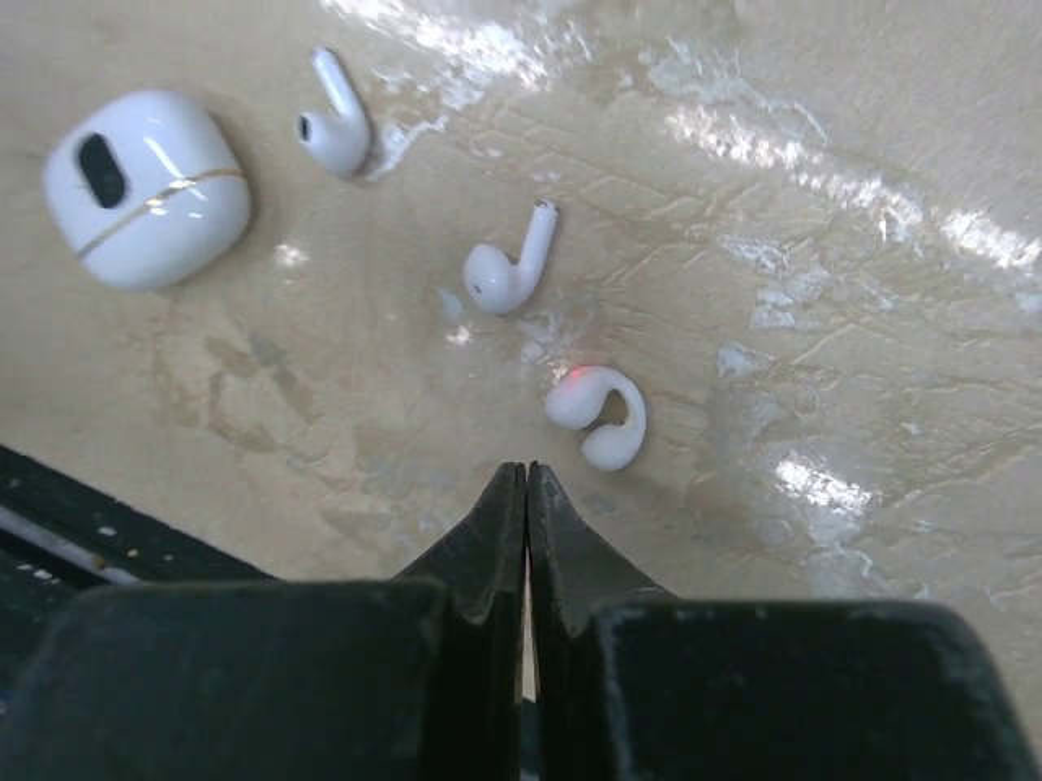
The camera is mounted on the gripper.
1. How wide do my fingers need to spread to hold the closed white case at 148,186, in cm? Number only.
5.1
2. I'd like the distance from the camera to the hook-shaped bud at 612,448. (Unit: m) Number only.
0.169
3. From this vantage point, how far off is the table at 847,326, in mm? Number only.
156
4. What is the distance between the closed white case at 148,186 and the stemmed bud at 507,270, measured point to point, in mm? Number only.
94
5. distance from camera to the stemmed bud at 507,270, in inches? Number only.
6.3
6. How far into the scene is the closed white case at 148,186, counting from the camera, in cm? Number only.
16.1
